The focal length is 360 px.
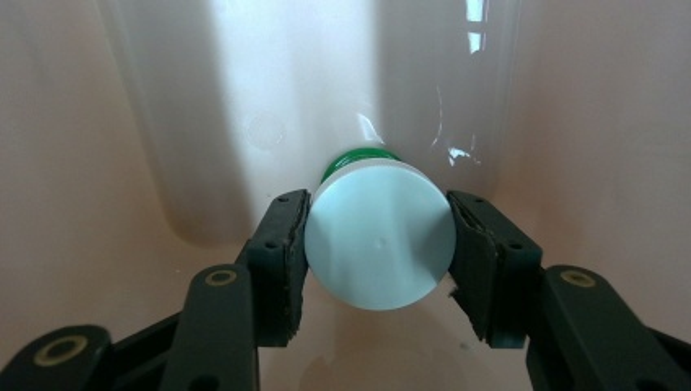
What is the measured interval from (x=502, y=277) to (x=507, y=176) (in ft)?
0.32

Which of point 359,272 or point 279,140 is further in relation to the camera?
point 279,140

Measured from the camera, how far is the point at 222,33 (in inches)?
4.79

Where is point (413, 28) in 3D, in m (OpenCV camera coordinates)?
(0.024, -0.060, 0.126)

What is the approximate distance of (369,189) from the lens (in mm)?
76

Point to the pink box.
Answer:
[98, 147]

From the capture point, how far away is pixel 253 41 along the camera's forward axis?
124 millimetres

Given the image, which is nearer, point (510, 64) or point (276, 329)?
point (276, 329)

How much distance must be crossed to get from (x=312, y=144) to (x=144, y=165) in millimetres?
66

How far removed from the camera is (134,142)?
0.439 ft

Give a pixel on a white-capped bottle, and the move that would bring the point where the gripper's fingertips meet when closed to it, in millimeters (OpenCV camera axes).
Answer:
(378, 245), offset (-1, 4, -35)

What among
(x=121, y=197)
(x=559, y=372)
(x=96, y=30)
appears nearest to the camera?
(x=559, y=372)

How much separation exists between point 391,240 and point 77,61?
0.407 feet

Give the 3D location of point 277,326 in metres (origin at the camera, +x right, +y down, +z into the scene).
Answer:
(-0.014, 0.028, 0.075)

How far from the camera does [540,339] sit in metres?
0.07

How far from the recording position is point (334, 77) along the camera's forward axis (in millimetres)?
131

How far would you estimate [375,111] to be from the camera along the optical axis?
13.7 centimetres

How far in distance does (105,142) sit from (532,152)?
6.68 inches

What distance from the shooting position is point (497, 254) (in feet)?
0.23
